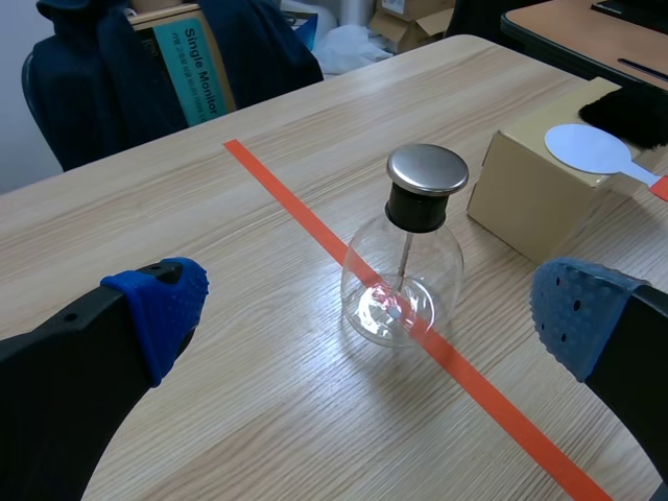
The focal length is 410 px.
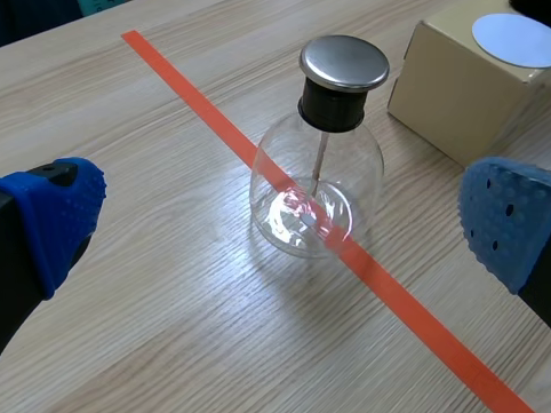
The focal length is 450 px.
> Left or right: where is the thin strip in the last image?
Right.
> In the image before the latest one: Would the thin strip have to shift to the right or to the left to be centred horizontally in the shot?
Left.
